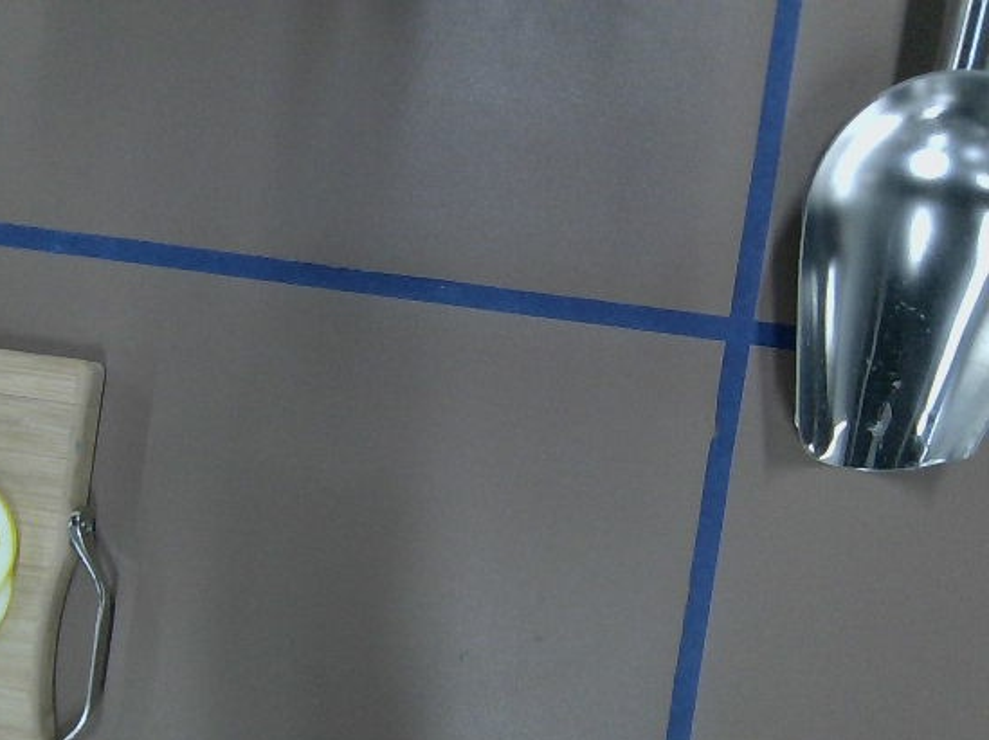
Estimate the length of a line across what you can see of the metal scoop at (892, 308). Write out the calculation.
Actual span ~ 14.1 cm
Endpoints: (892, 89), (892, 469)
Span in the image = 469 - 89 = 380 px
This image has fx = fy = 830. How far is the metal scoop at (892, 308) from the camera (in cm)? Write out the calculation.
Depth = focal length * actual span / span in the image = 830 * 14.1 / 380 = 30.8 cm
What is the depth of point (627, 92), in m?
0.34
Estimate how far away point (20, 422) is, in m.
0.34
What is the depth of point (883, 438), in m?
0.32
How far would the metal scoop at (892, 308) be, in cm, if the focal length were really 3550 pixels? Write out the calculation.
Depth = focal length * actual span / span in the image = 3550 * 14.1 / 380 = 131.7 cm
